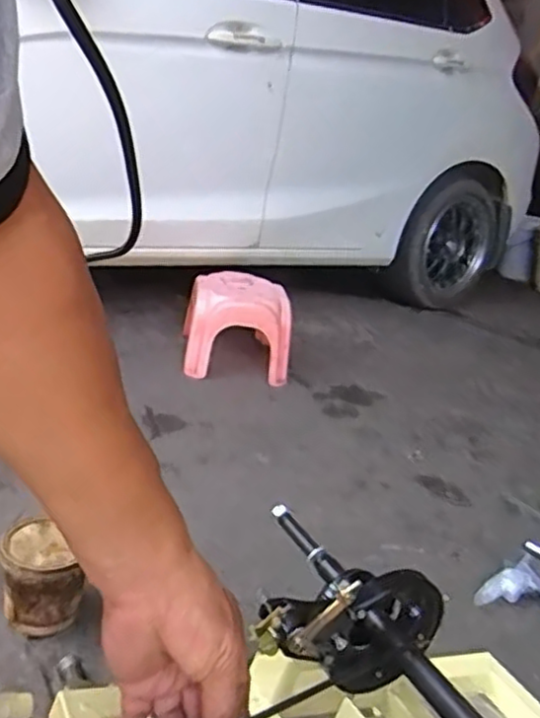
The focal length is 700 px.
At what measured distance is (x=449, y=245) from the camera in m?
2.747

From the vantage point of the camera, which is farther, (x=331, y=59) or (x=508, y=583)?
(x=331, y=59)

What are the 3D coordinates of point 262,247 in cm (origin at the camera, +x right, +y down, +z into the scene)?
(-2.5, -35.1, 217.3)

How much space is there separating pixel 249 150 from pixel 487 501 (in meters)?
1.144

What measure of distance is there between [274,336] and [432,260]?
117.2 centimetres

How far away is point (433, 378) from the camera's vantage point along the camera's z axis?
228.7 centimetres

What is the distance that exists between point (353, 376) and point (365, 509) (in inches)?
30.37

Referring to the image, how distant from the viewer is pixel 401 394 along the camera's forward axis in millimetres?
2032

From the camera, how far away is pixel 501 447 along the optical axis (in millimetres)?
1723

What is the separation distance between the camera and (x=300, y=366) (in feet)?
6.568

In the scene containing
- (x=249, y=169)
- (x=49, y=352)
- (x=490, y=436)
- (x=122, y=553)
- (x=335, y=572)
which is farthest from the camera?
(x=249, y=169)

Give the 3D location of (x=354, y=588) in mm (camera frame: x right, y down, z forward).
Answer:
(61, 166, 518)

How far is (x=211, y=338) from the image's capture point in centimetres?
176.7

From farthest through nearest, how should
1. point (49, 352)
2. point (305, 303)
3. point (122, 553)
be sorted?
point (305, 303), point (122, 553), point (49, 352)

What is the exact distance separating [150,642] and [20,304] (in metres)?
0.211

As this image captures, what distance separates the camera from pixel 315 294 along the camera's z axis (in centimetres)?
263.4

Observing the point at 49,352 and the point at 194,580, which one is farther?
the point at 194,580

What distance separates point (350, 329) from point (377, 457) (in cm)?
87.1

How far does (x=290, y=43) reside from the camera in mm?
1893

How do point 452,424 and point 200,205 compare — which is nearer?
point 452,424

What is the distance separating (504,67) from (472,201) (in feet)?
1.657

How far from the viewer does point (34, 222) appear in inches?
11.14

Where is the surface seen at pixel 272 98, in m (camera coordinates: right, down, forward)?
(0.008, -0.726, 1.915)
